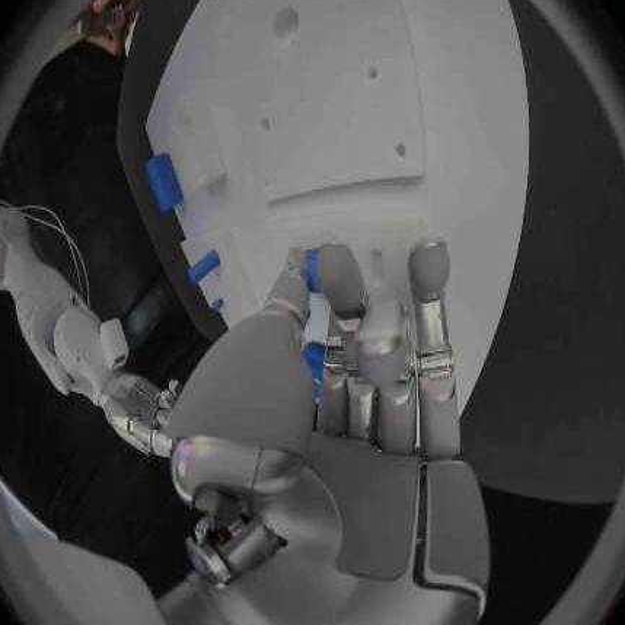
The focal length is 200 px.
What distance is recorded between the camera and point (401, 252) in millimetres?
95

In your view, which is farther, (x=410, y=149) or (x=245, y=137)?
(x=245, y=137)

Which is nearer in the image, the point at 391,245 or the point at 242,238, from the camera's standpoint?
the point at 391,245

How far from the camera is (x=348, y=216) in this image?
0.337 feet

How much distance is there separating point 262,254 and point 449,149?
0.15 meters

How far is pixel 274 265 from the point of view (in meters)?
0.17

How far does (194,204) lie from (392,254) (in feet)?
0.76

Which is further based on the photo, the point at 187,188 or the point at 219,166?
the point at 187,188

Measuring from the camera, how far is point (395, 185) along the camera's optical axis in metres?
0.09

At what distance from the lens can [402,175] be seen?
0.08 metres

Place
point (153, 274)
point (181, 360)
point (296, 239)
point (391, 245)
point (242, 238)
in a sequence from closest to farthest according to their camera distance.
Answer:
point (391, 245), point (296, 239), point (242, 238), point (153, 274), point (181, 360)

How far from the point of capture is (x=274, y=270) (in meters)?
0.18

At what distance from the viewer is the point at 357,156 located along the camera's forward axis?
8.3 cm

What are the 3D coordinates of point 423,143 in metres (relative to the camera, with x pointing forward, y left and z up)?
(0.065, -0.047, 0.059)

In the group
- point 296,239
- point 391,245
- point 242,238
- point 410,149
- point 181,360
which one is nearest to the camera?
point 410,149

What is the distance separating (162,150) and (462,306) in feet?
1.14

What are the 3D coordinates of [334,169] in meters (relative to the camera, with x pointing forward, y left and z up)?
(0.093, -0.011, 0.060)

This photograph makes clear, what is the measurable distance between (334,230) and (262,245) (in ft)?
0.27

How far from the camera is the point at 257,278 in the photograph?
202mm

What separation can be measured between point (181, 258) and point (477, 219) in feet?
1.46

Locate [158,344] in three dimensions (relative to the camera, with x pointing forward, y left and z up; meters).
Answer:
(0.887, 0.857, -0.138)

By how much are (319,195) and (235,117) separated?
0.08 meters

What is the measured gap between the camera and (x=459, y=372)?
11.7 cm
